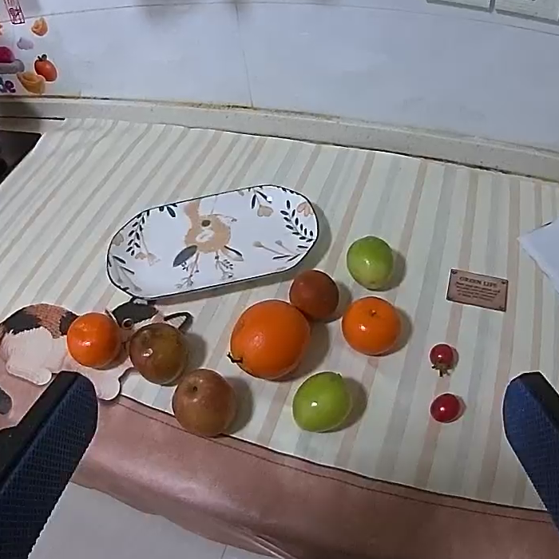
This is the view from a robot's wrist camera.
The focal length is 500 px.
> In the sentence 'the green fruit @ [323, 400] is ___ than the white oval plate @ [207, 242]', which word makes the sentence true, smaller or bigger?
Smaller
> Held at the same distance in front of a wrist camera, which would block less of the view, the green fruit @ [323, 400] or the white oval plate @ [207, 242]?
The green fruit
